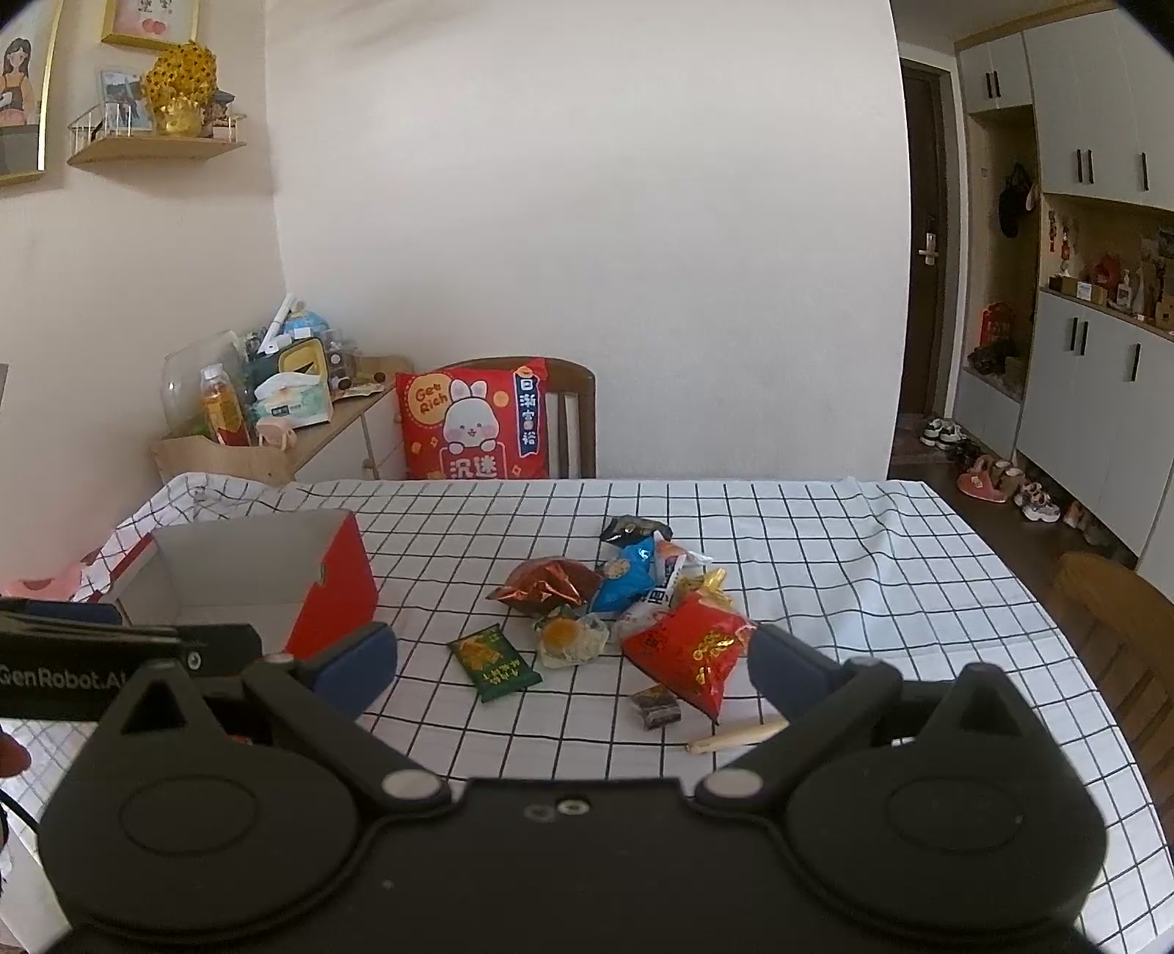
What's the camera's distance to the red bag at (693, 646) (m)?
0.391 metres
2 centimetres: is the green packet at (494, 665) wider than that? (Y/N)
Y
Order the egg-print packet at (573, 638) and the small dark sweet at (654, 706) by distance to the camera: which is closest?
the small dark sweet
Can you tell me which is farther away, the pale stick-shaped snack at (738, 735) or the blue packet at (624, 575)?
the blue packet
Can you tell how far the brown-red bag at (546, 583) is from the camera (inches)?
18.9 inches
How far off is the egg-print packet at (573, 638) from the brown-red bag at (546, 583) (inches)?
2.4 inches
